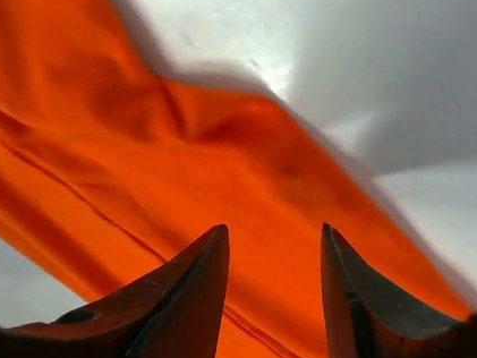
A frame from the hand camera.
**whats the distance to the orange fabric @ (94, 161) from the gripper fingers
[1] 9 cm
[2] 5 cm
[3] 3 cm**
[1]

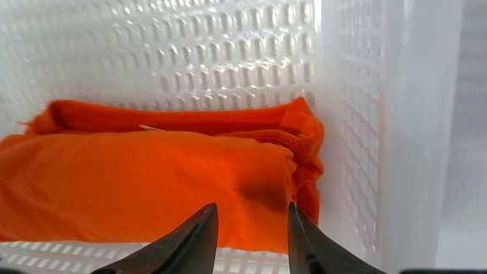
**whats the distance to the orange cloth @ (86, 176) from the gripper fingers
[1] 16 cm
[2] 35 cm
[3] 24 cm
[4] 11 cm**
[4]

